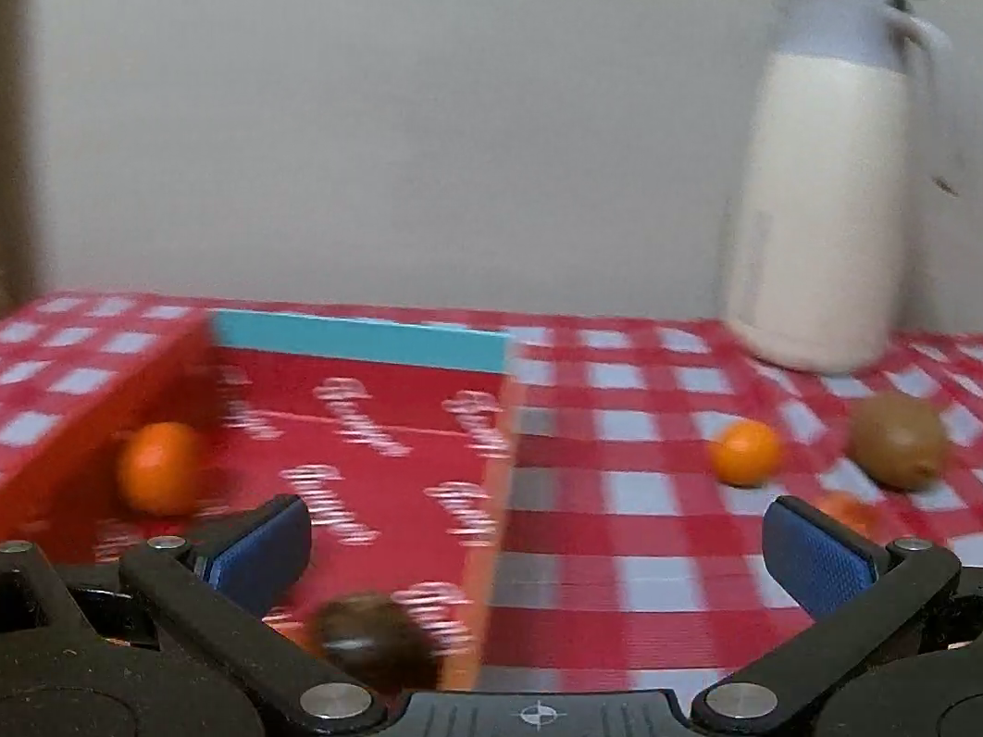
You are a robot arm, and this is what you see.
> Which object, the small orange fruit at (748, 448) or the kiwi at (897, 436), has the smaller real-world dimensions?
small orange fruit
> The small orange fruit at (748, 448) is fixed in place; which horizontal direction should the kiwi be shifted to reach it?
left
